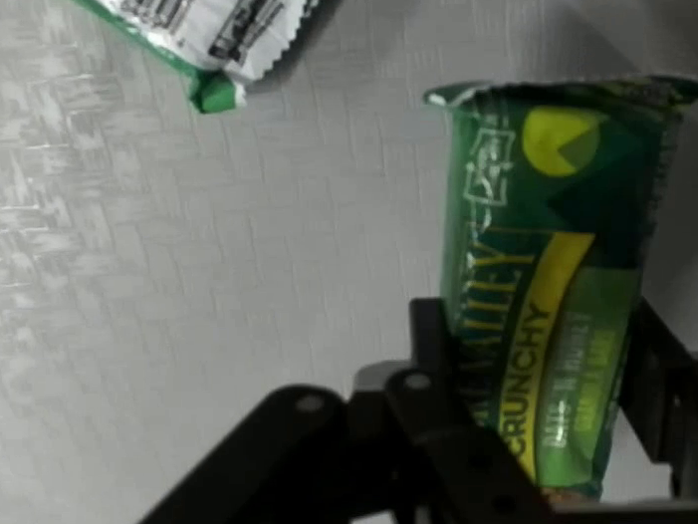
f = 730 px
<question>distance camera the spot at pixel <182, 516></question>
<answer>~9.4 cm.</answer>
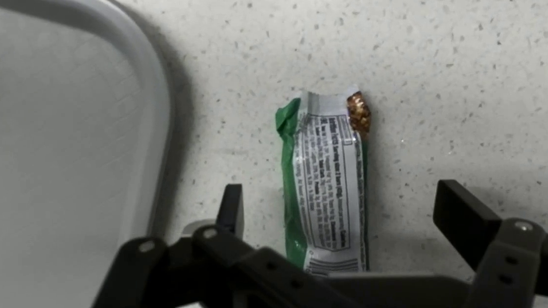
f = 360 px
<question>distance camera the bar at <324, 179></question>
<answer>~16.7 cm.</answer>
